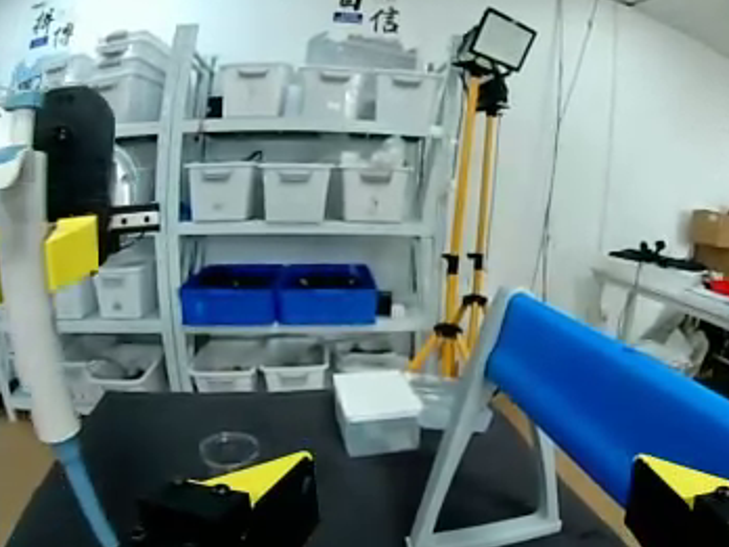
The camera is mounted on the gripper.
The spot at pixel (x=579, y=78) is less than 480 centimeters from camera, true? yes
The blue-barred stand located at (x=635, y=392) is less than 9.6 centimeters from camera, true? no
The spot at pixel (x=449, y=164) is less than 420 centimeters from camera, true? yes
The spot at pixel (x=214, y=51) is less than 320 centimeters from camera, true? yes
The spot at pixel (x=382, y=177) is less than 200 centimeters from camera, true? yes
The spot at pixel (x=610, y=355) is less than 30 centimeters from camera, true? yes
